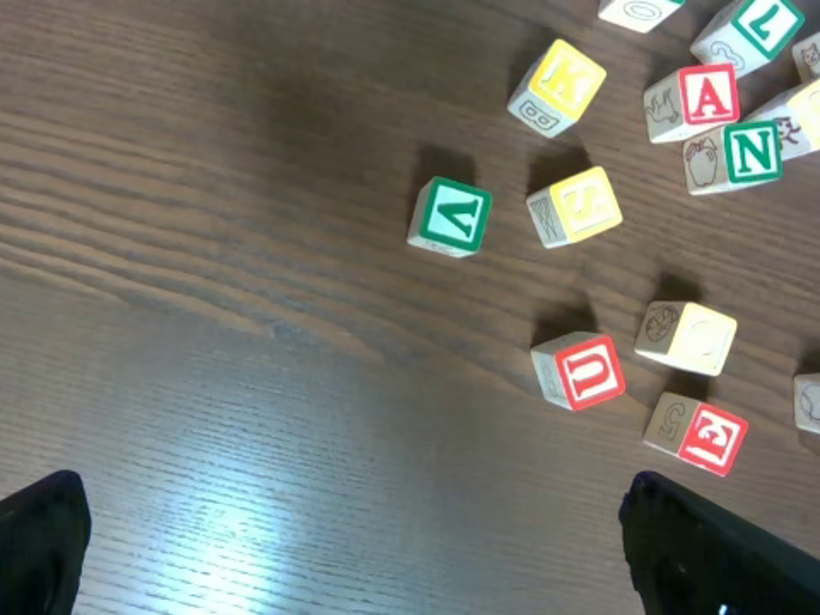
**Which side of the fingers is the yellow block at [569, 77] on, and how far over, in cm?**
10.5 to the right

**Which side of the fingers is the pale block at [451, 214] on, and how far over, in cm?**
4.8 to the right

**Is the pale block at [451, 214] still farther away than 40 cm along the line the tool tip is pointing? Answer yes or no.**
no

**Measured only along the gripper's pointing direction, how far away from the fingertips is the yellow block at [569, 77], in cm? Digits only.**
21.6

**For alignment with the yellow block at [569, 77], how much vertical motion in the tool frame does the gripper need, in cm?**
5.5 up

